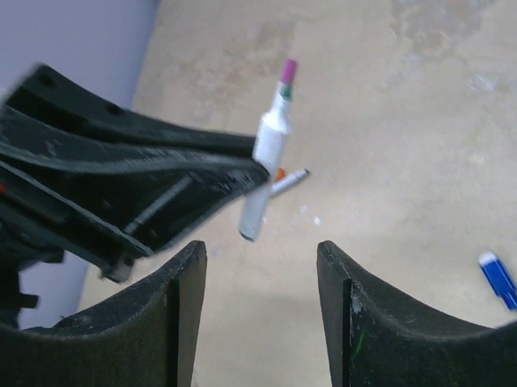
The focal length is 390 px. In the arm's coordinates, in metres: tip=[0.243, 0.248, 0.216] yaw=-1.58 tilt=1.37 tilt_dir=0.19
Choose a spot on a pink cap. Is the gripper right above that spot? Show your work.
Pink cap: at (290, 65)
Spot straight below the gripper: (447, 305)
Error right in the image: about -0.114 m
Error up in the image: about 0.277 m
Image right, in the arm's axes = (cos(yaw), sin(yaw)) = (cos(-1.58), sin(-1.58)) = (-0.009, -1.000)
Image up, in the arm's axes = (-sin(yaw), cos(yaw)) = (1.000, -0.009)
Move = error right * image right + error up * image up = -0.114 * (-0.009, -1.000) + 0.277 * (1.000, -0.009) = (0.278, 0.112) m
Goal = tip + move = (0.243, 0.248) + (0.278, 0.112) = (0.521, 0.360) m
Length of the move = sqrt(0.278^2 + 0.112^2) = 0.300 m
Lined up (within 0.02 m)? 0.300 >= 0.02, so no
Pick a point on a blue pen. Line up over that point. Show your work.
Blue pen: at (493, 267)
Spot straight below the gripper: (447, 305)
Error right in the image: about 0.038 m
Error up in the image: about 0.020 m
Image right, in the arm's axes = (cos(yaw), sin(yaw)) = (cos(-1.58), sin(-1.58)) = (-0.009, -1.000)
Image up, in the arm's axes = (-sin(yaw), cos(yaw)) = (1.000, -0.009)
Move = error right * image right + error up * image up = 0.038 * (-0.009, -1.000) + 0.020 * (1.000, -0.009) = (0.020, -0.038) m
Goal = tip + move = (0.243, 0.248) + (0.020, -0.038) = (0.263, 0.210) m
Length of the move = sqrt(0.020^2 + (-0.038)^2) = 0.043 m
Lined up before the move (within 0.02 m)? 0.043 >= 0.02, so no
